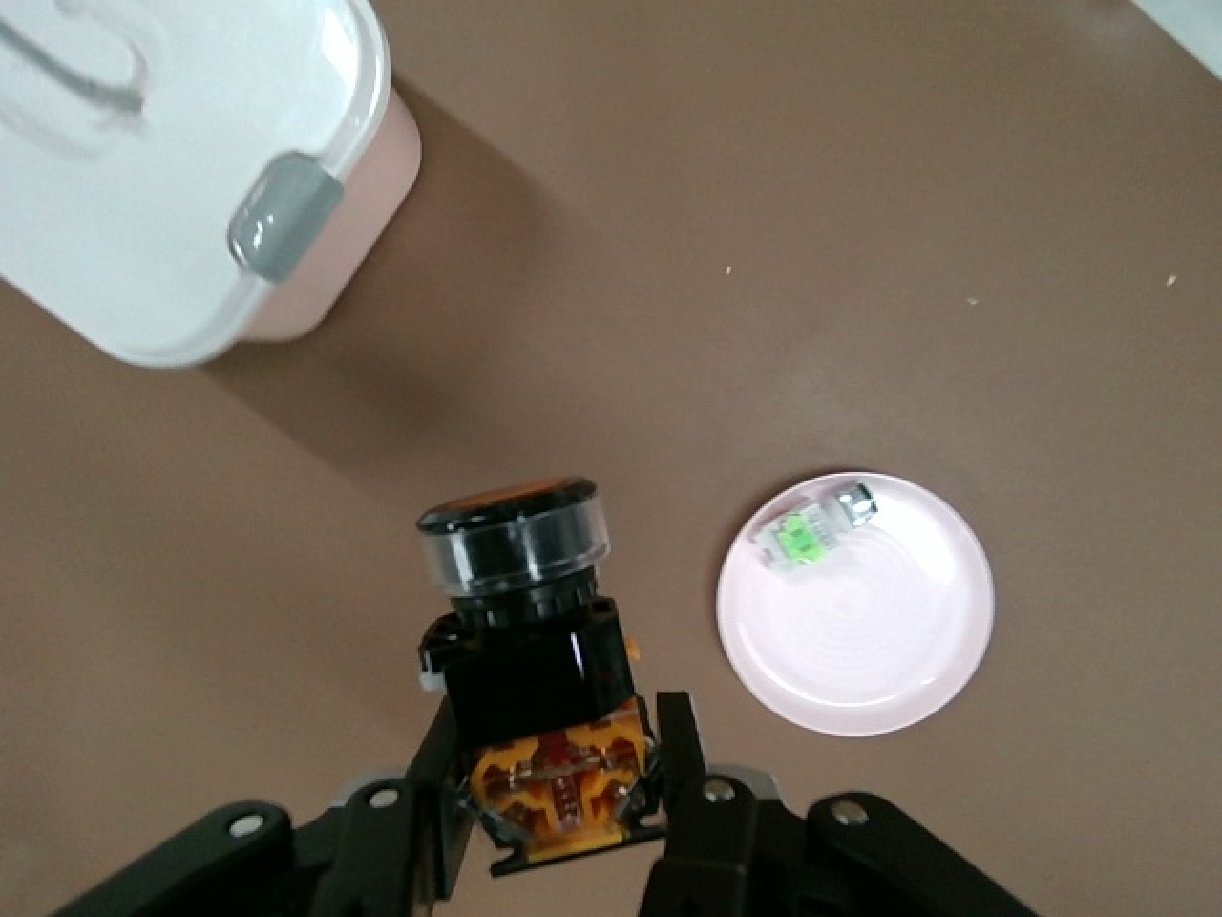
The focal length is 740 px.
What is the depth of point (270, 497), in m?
0.555
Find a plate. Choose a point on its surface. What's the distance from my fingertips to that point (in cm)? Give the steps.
Where the fingertips would meet: at (567, 730), depth ≈ 16.4 cm
Plate: at (860, 640), depth ≈ 52.1 cm
Ahead = object depth − fingertip depth = 52.1 − 16.4 = 35.7 cm
Right of the fingertips ≈ 18.4 cm
Down from the fingertips ≈ 6.7 cm
Straight-line distance = √(ahead² + right² + down²) = √(35.7² + 18.4² + 6.7²) = 40.7 cm
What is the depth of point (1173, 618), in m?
0.505
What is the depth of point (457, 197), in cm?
52.7
